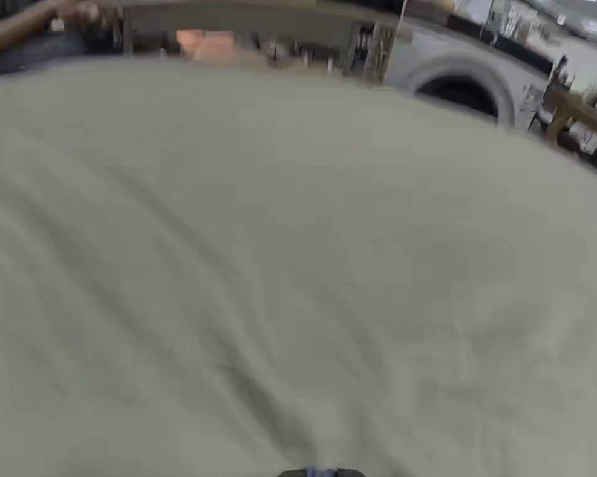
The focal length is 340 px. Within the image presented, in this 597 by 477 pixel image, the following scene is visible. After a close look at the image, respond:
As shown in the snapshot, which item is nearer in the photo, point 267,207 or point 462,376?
point 462,376

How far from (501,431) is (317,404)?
9.8 cm

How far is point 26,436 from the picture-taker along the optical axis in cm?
9.6

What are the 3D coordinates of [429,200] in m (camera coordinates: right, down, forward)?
(0.123, -0.040, 0.314)

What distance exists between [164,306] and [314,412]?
90 millimetres

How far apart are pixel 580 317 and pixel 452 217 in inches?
5.77

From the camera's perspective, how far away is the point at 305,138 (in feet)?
1.24

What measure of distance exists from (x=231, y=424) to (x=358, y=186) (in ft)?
0.76

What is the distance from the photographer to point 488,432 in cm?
13.2

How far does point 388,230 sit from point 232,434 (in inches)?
7.31

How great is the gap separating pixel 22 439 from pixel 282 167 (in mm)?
271

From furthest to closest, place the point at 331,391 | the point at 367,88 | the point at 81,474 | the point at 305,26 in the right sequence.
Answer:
the point at 305,26 > the point at 367,88 > the point at 331,391 > the point at 81,474

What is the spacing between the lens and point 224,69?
27.11 inches

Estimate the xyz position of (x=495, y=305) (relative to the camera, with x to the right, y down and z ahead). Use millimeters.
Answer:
(137, 41, 210)

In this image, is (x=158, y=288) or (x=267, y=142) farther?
(x=267, y=142)

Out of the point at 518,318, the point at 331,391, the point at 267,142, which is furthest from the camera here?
the point at 267,142

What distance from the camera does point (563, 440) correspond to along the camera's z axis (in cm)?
13.0

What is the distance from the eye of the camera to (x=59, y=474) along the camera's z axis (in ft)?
0.29

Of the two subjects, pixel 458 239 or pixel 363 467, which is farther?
pixel 458 239

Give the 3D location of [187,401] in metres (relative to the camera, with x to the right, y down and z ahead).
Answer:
(-0.047, 0.064, 0.125)

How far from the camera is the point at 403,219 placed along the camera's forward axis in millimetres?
272

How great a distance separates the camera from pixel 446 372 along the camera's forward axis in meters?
0.16

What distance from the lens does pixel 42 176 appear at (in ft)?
0.81
